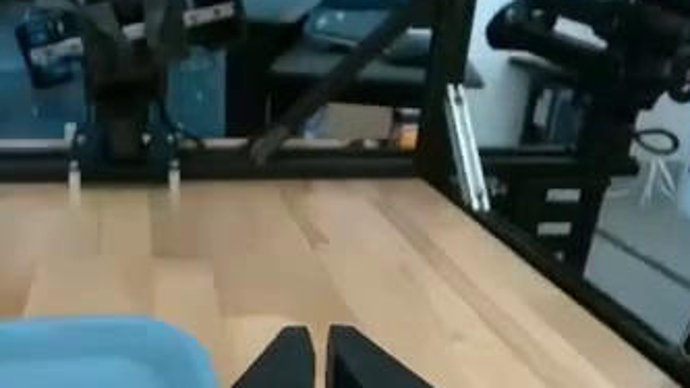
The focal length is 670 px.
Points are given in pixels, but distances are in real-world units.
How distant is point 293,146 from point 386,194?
143 millimetres

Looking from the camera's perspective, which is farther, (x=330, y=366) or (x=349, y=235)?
(x=349, y=235)

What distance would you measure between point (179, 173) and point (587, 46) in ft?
1.765

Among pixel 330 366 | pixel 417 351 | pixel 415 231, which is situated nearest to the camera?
pixel 330 366

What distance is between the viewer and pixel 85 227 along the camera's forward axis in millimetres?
583

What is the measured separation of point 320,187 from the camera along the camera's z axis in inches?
29.60

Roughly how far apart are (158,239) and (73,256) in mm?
76

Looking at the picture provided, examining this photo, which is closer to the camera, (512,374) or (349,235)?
(512,374)

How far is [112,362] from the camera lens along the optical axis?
389 millimetres

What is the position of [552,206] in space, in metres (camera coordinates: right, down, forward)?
(0.250, 0.017, 0.866)

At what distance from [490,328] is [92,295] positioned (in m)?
0.287

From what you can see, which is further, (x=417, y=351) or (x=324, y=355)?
(x=417, y=351)

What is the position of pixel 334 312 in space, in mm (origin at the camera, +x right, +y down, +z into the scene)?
(-9, 86, 484)

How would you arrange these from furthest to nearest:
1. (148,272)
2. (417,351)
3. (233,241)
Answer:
(233,241) > (148,272) > (417,351)

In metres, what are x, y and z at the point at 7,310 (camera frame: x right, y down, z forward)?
(-0.234, 0.080, 0.433)

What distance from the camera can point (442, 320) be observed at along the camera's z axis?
19.43 inches

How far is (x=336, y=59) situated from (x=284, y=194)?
1.790 ft

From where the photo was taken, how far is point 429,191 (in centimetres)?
77.4

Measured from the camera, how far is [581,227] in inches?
34.86

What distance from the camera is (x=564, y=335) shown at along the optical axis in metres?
0.496

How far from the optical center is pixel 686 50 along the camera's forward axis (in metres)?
0.742

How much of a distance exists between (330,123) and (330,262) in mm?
480

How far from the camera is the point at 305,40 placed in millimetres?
1306
